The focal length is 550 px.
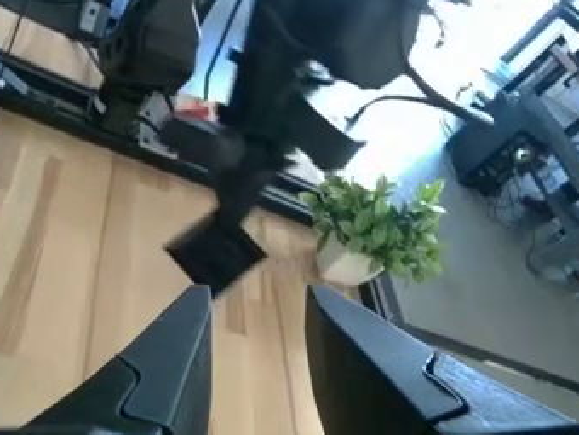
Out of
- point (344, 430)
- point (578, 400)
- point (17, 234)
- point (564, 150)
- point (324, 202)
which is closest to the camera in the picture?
point (344, 430)

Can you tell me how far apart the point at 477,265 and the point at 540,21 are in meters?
2.393

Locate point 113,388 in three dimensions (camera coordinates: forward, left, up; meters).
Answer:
(0.064, 0.021, -0.020)

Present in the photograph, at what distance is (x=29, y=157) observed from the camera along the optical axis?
1.776 feet

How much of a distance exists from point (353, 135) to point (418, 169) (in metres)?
3.095

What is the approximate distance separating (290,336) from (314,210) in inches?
6.17

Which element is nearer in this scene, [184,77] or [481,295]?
[184,77]

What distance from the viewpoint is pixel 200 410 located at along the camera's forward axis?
0.081m

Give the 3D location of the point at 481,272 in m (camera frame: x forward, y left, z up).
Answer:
(3.014, -0.978, -0.282)

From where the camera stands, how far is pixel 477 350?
2.505 metres

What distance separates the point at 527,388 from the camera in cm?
253.7

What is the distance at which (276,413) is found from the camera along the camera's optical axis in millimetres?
532

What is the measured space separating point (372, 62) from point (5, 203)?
0.354 metres

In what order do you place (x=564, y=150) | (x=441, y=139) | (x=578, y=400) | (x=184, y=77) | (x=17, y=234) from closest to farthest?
(x=17, y=234), (x=184, y=77), (x=578, y=400), (x=564, y=150), (x=441, y=139)

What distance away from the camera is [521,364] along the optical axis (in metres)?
2.656

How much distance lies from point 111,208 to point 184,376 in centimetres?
53.0

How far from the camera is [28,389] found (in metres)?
0.399

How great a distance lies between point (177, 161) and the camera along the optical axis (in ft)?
2.131

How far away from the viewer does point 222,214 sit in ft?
1.513

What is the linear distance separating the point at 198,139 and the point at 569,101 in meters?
3.939

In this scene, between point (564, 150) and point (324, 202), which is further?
point (564, 150)

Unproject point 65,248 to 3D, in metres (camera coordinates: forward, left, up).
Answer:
(0.500, 0.211, -0.029)

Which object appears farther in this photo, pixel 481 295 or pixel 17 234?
pixel 481 295
